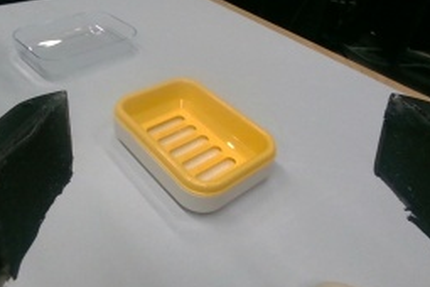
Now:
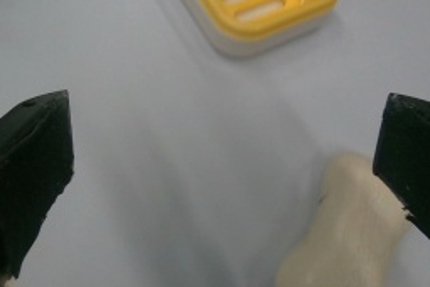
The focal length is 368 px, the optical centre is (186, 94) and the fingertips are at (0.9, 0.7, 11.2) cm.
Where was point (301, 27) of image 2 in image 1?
[253, 179]
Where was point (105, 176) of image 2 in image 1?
out of view
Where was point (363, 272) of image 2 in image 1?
out of view
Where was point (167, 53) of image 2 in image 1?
[141, 220]
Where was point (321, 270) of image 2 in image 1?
out of view
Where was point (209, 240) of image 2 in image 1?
out of view
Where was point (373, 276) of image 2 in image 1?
out of view
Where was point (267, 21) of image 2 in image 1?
[224, 176]
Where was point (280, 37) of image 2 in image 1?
[239, 190]
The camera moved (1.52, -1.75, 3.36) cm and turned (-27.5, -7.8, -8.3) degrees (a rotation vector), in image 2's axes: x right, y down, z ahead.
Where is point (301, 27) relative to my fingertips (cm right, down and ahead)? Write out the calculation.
In image 1: (253, 179)
Lens distortion: small
With the camera's turn undone = (253, 179) rotated by (27.5, 7.8, 8.3) degrees = (307, 12)
Disparity in y = 12 - 27 = -15 px
Pixels from centre = 12 - 94 = -82 px
Depth = (focal length * move down - pixels from centre * move ahead) / disparity = (368 * (-1.75) - (-82) * 3.36) / (-15) = (-644 - (-275.52)) / (-15) = -368.48 / (-15) = 24.6 cm
Right of the camera = (x - centre x) * depth / focal length = (301 - 186) * 24.6 / 368 = 7.7 cm
Down from the camera = (y - centre y) * depth / focal length = (27 - 94) * 24.6 / 368 = -4.5 cm
From the fingertips = (right, down, depth) - fingertips = (7.7, -4.5, 24.6) - (0.9, 0.7, 11.2) = (6.8, -5.2, 13.4) cm
Between the fingers? no
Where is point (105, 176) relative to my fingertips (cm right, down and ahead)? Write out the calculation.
In image 1: out of view, so can't triangulate
Estimated depth ~ 20.9 cm
Right of the camera = (x - centre x) * depth / focal length = (105 - 186) * 20.9 / 368 = -4.6 cm
Down from the camera = (y - centre y) * depth / focal length = (176 - 94) * 20.9 / 368 = 4.7 cm
From the fingertips = (right, down, depth) - fingertips = (-4.6, 4.7, 20.9) - (0.9, 0.7, 11.2) = (-5.5, 4.0, 9.7) cm
Between the fingers? no
